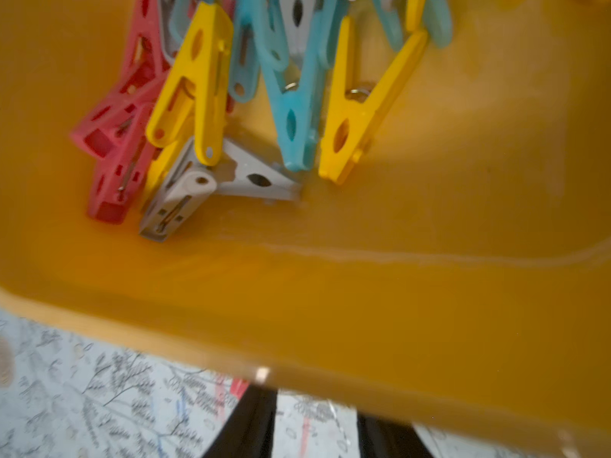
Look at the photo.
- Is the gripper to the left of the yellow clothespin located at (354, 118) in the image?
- yes
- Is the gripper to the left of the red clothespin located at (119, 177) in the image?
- no
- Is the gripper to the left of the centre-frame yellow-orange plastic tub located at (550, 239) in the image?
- yes
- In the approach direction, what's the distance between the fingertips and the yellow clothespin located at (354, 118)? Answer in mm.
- Roughly 39 mm ahead of the tips.
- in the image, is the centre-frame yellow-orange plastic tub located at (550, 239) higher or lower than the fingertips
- The centre-frame yellow-orange plastic tub located at (550, 239) is higher in the image.
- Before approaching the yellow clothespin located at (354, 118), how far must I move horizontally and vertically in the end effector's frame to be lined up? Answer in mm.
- Move the gripper 13 mm right and 80 mm up.
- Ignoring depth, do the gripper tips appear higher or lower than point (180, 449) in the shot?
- In the shot, the gripper tips appear higher than point (180, 449).
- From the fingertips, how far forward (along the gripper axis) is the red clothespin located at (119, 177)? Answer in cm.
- 5.2 cm ahead.
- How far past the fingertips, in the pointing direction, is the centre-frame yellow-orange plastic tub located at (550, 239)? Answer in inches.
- 0.5 in in the pointing direction.
